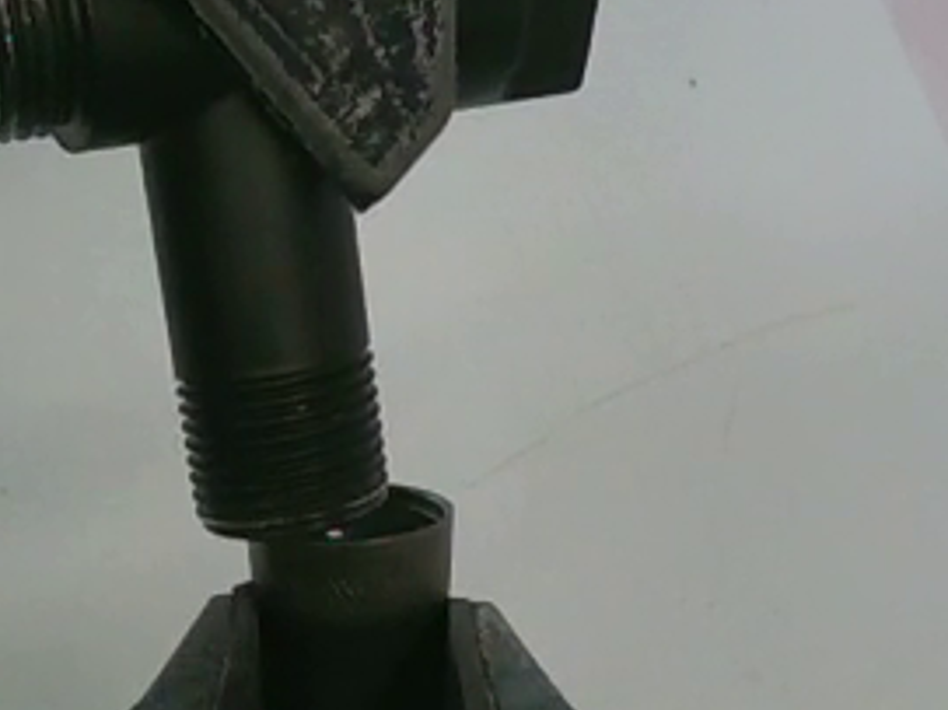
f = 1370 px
Measure the width of the threaded stem located at (288, 445) from the image. In cm, please. Round it. Leave out the unit. -> 2
Give me the range from the camera to the threaded stem located at (288, 445). In cm, please. Round it. Leave out the unit. -> 14
